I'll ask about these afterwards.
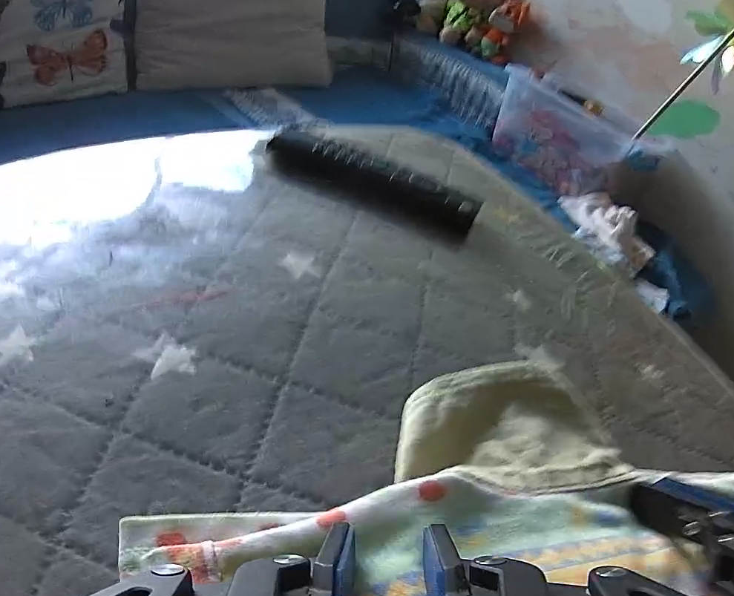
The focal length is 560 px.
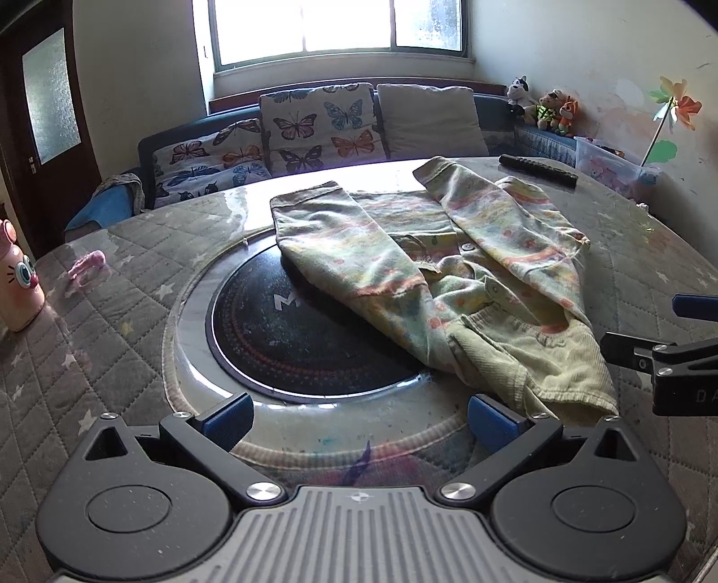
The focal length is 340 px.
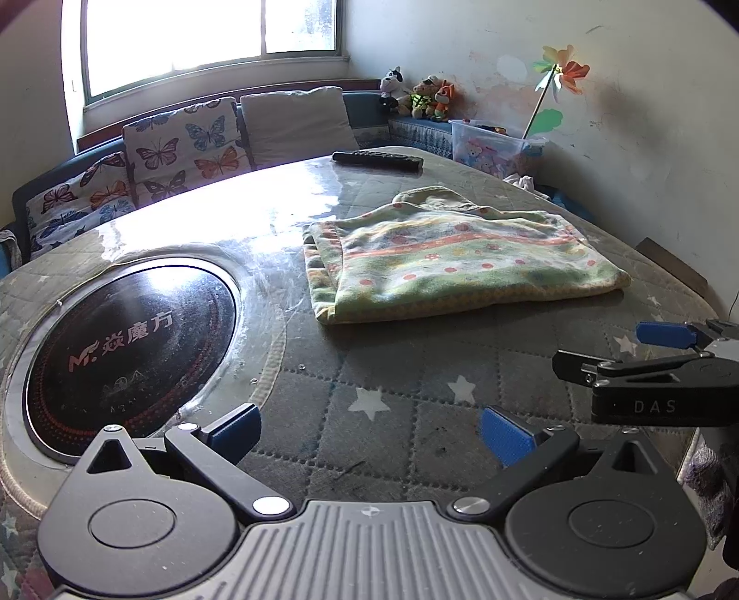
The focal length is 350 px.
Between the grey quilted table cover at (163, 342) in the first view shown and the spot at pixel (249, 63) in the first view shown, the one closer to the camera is the grey quilted table cover at (163, 342) in the first view shown.
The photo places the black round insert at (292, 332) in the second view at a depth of 27 cm.
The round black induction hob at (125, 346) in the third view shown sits 24 cm from the camera.
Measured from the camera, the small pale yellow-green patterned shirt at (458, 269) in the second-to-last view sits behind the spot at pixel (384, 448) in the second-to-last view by 12 cm.
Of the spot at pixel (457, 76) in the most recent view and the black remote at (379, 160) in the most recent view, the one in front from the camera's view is the black remote at (379, 160) in the most recent view.
